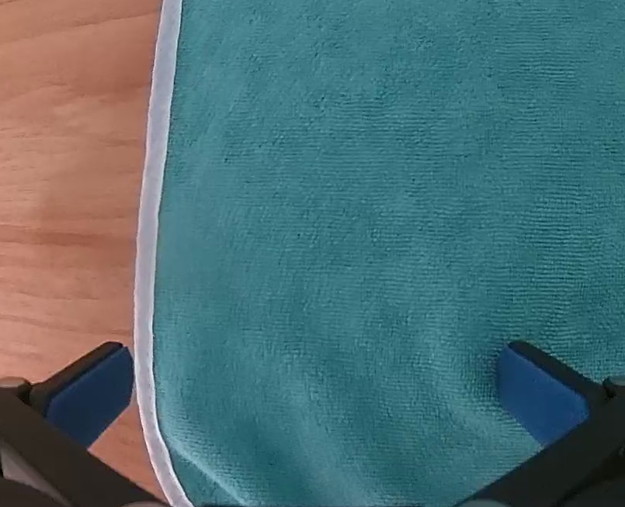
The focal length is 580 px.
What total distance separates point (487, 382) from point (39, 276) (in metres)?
0.151

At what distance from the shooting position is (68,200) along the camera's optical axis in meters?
0.184

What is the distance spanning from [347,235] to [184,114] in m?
0.064

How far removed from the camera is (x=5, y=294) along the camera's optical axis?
19.1 centimetres

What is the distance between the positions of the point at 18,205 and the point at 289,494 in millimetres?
136

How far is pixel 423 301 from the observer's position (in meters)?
0.157

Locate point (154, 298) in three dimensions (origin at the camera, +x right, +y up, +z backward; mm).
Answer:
(-49, -14, -175)

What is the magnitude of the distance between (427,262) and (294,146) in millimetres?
51

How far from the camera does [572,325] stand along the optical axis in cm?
14.8

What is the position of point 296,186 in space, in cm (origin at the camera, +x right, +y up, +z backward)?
(-0.4, 1.9, -16.5)

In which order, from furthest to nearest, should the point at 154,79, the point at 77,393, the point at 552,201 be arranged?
the point at 154,79 > the point at 552,201 > the point at 77,393

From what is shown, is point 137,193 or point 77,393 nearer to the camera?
point 77,393

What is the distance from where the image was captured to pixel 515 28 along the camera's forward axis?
15.1 centimetres

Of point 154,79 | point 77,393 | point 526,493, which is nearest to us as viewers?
point 526,493

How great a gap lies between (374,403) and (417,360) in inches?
0.69

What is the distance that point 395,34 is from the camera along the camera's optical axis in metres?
0.159

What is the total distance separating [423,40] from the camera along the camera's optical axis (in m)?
0.157

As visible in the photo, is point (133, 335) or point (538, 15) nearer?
point (538, 15)

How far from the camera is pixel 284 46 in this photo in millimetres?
166

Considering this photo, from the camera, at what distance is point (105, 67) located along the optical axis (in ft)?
0.595

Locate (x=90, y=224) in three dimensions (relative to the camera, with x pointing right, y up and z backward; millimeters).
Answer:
(-74, 9, -182)

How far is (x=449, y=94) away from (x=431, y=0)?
0.030 meters

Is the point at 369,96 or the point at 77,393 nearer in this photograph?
the point at 77,393
